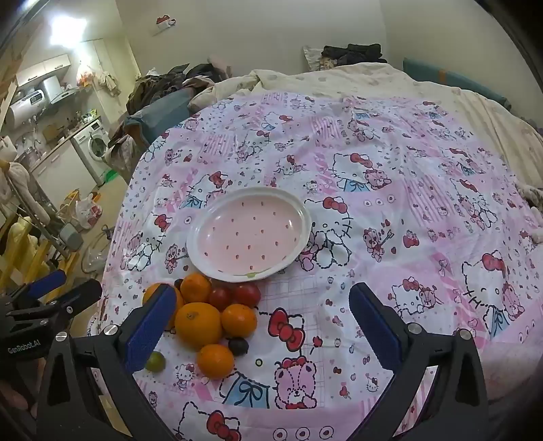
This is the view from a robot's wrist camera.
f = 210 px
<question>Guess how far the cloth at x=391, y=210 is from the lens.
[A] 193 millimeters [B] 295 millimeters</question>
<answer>B</answer>
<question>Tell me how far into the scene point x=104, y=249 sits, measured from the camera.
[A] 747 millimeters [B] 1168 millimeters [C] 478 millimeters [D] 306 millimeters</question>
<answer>B</answer>
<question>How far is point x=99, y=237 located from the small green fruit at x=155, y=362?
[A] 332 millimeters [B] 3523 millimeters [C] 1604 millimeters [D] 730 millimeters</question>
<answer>C</answer>
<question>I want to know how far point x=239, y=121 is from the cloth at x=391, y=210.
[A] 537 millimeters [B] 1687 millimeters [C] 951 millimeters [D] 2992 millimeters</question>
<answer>A</answer>
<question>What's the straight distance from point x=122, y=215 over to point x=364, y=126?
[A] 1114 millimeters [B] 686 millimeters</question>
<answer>B</answer>
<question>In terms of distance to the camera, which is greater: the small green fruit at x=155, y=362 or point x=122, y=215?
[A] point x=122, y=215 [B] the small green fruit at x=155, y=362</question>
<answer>A</answer>
